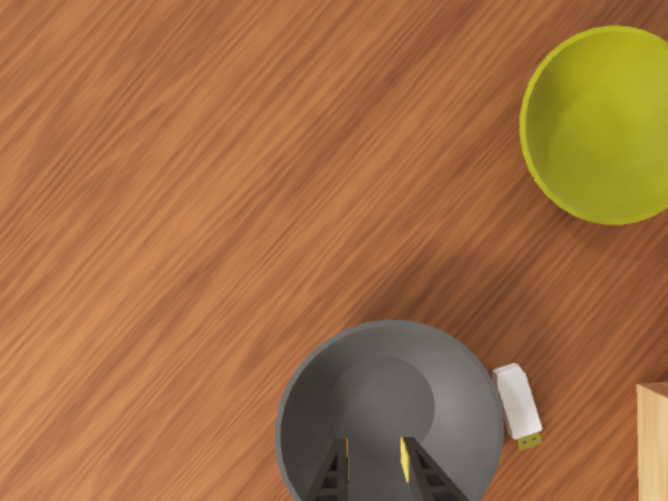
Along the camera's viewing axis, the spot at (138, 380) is twenty-five centimetres out.
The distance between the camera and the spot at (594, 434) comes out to twenty-five centimetres.
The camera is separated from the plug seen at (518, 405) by twenty-four centimetres.
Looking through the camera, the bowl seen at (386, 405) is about twenty-five centimetres away.
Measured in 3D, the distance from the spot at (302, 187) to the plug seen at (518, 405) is eighteen centimetres.
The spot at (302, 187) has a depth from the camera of twenty-four centimetres.
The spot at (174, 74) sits twenty-four centimetres from the camera.
